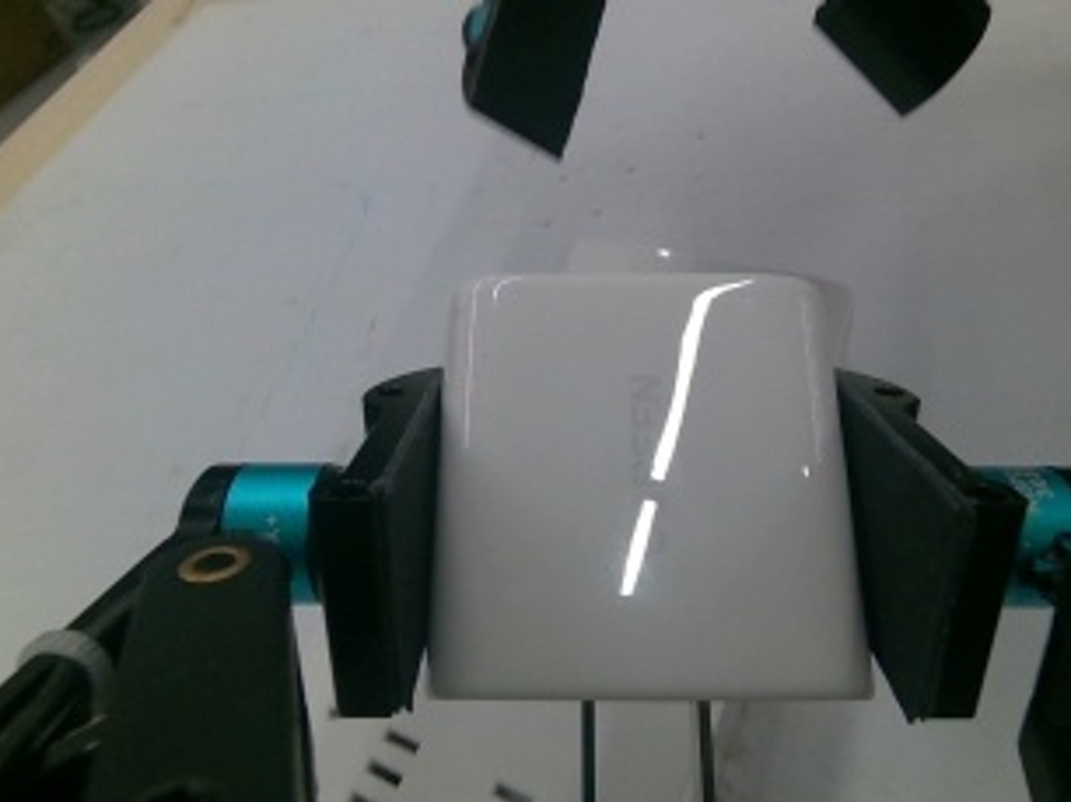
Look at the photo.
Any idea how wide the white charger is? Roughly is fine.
4cm

